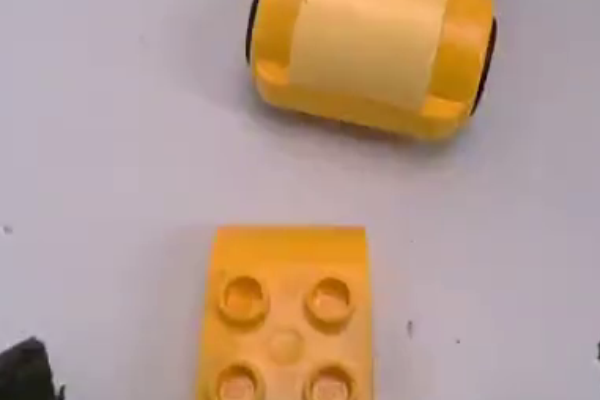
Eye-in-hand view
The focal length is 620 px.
Q: in the gripper frame, how should the end effector translate to align with the pale eight-stud brick (mm)? A rough figure will do. Answer in JSON. Use signs: + is right and up.
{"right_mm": 12, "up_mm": 41}
Teleop check — nudging the hand 160 mm forward, would it still be short of the yellow car? Answer in JSON.
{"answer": false}
Are you pointing at the yellow car closely enough that the miss is under 20 mm? Answer in JSON.
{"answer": false}
